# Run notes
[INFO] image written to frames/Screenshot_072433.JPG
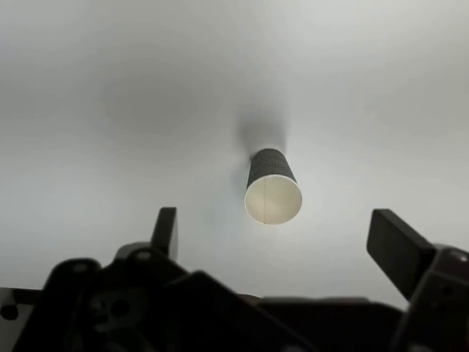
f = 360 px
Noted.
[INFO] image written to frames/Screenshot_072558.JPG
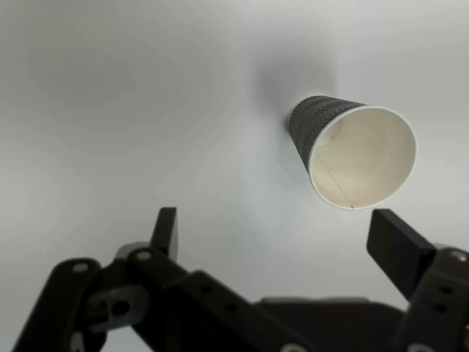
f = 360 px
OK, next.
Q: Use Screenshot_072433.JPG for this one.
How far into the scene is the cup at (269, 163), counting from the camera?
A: About 21.8 inches.
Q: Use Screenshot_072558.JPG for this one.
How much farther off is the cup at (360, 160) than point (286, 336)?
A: The gap is 11.3 inches.
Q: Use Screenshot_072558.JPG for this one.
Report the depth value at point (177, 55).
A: It's about 14.8 inches away.
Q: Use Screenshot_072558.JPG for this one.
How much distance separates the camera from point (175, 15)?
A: Depth: 14.2 inches.
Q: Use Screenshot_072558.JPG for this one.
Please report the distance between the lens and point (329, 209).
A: Approximately 18.5 inches.
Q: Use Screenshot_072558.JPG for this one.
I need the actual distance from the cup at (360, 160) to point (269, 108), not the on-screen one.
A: Approximately 4.5 inches.
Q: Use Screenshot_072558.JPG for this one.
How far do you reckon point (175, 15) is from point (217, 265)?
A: Somewhere around 12.3 inches.
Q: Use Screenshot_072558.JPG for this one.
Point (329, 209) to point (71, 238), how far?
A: Around 13.2 inches.
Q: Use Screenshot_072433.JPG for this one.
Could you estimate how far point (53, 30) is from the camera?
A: Close to 21.7 inches.
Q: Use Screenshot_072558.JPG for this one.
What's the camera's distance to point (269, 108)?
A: I'd estimate 16.1 inches.
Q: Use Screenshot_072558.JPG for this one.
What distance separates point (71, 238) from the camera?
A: It's roughly 17.7 inches from the lens.
